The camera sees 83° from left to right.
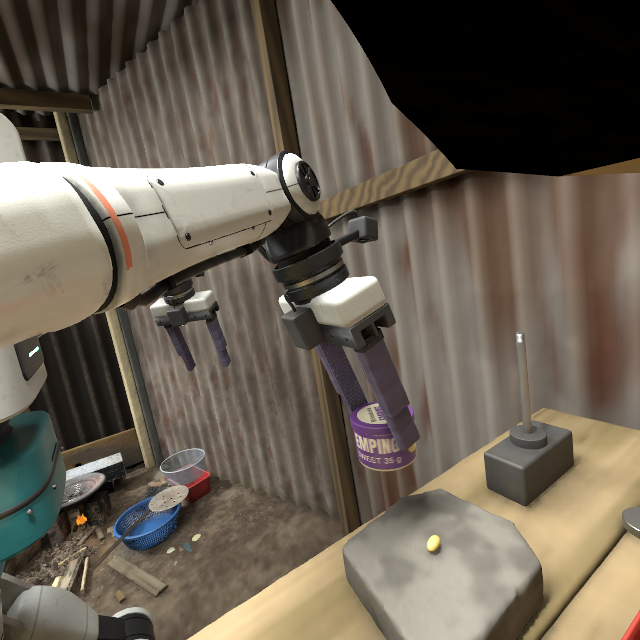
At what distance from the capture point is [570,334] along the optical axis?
65.3cm

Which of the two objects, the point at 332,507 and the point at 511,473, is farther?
the point at 332,507

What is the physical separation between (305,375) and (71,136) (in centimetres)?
191.3

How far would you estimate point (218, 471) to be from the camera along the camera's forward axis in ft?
6.72

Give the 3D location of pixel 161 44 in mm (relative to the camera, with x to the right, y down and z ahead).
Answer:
(-685, -1191, 1558)

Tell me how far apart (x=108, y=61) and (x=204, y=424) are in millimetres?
1883

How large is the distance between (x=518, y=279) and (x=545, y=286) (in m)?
0.05

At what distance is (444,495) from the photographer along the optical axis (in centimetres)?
40.7

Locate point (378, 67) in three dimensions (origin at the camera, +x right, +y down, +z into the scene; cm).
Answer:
(0.3, -1.2, 1.6)

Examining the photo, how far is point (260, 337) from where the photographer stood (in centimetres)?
164.3

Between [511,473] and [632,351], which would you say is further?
[632,351]

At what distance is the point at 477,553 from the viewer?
0.33 m

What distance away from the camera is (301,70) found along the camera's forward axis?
3.871 ft

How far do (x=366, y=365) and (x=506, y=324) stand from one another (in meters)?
0.57

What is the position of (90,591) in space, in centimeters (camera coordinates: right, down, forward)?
(-90.7, 107.3, 142.5)

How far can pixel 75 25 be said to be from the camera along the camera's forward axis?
1.43 metres

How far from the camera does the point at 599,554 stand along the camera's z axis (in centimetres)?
35.0

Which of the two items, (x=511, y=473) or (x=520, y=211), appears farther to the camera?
(x=520, y=211)

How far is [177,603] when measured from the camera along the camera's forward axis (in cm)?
130.6

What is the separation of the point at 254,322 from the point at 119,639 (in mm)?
1113

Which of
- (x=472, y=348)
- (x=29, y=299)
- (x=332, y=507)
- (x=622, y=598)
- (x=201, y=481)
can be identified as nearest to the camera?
(x=29, y=299)

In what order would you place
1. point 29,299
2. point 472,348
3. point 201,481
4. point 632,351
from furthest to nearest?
point 201,481 > point 472,348 > point 632,351 > point 29,299

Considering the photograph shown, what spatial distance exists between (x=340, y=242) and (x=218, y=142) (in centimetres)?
140.7
